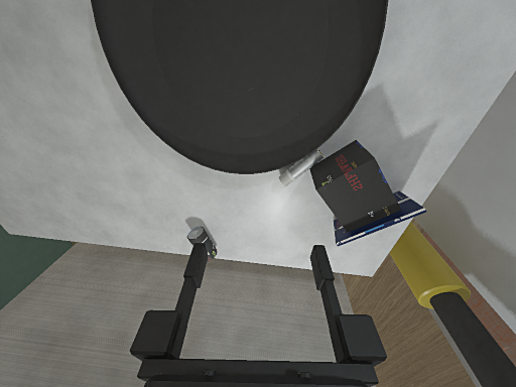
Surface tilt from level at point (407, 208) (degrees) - 68 degrees
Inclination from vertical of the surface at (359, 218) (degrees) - 90 degrees
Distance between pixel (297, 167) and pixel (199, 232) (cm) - 21.0 centimeters
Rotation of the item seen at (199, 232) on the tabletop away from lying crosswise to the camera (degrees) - 73 degrees
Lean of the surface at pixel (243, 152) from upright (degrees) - 70 degrees
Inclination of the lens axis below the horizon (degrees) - 56 degrees
